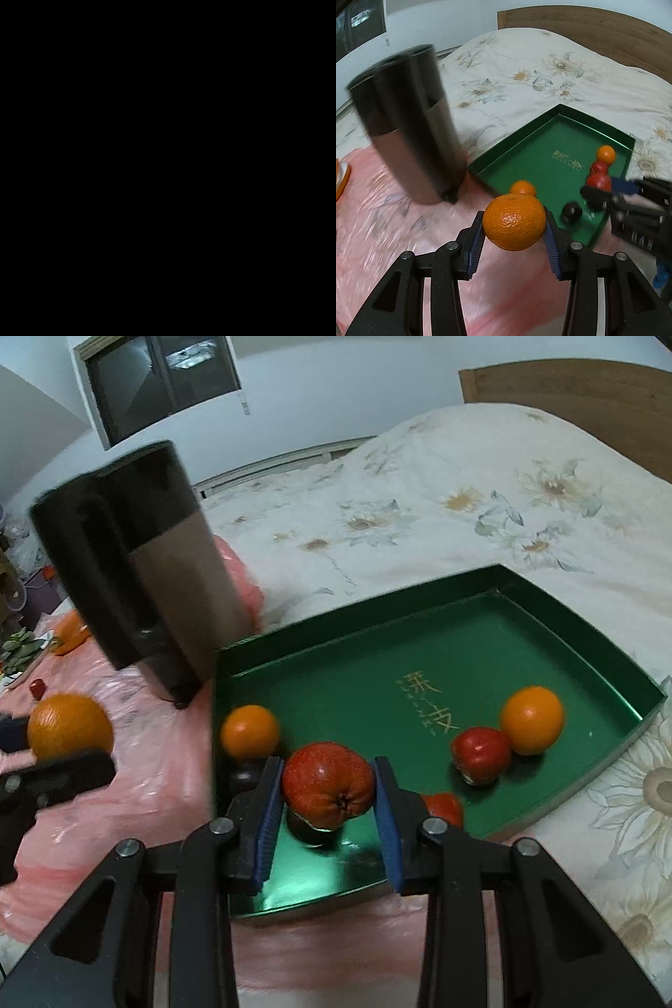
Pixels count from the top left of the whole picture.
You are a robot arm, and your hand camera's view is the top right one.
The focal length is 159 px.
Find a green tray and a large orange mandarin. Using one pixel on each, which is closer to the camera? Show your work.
Green tray: pixel (533, 165), depth ≈ 28.5 cm
Large orange mandarin: pixel (514, 222), depth ≈ 9.4 cm
Depths: 9.4 < 28.5
Closer: large orange mandarin
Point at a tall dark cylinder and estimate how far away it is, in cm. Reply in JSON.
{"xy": [409, 127], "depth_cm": 14.3}
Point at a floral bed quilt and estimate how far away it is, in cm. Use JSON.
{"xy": [538, 78], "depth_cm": 53.0}
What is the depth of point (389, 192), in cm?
25.2
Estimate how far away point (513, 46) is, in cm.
61.0
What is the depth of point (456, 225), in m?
0.216
